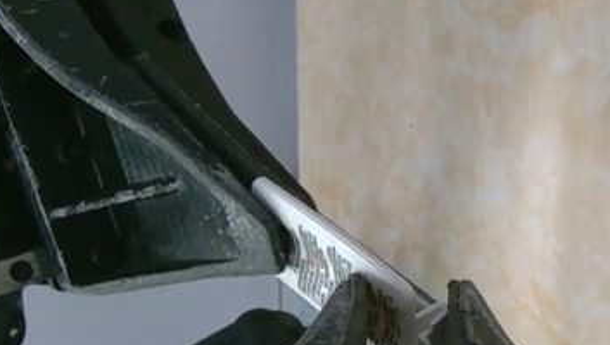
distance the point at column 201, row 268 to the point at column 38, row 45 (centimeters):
7
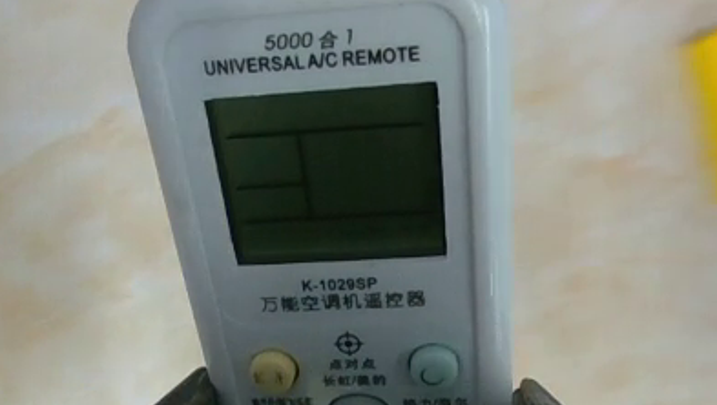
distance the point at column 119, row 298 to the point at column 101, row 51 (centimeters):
7
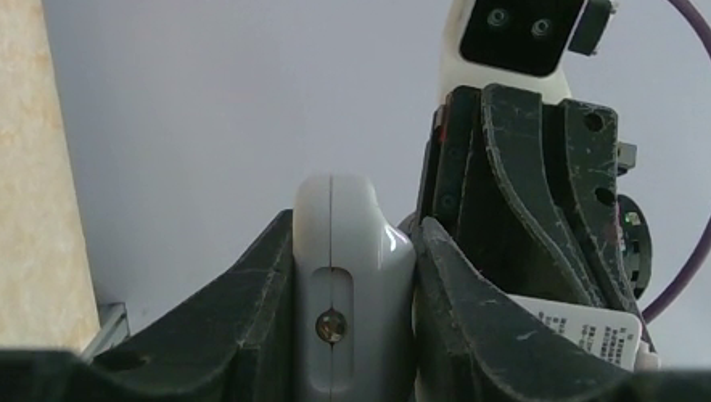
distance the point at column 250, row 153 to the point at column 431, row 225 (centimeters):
72
